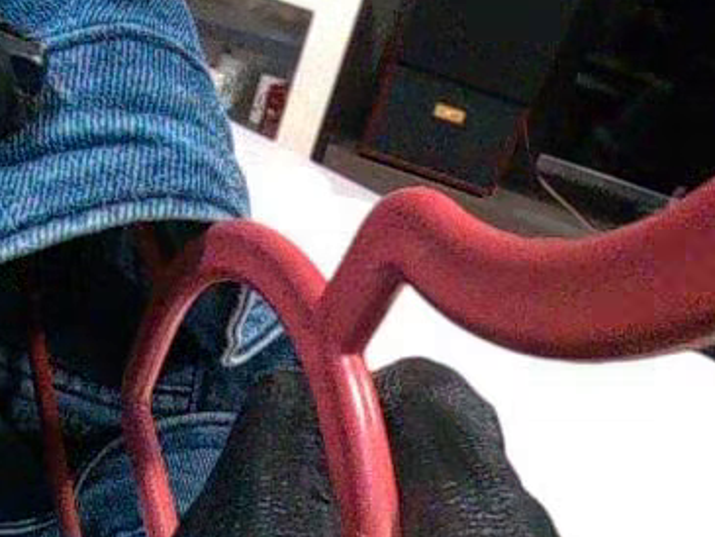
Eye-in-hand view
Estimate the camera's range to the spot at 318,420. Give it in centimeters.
7.4
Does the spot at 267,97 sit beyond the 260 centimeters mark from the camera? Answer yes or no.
No.
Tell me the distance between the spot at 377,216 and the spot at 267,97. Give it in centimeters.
132.2
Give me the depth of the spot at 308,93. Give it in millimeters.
1262
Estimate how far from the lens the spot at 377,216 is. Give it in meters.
0.071
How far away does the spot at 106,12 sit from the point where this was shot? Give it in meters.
0.119
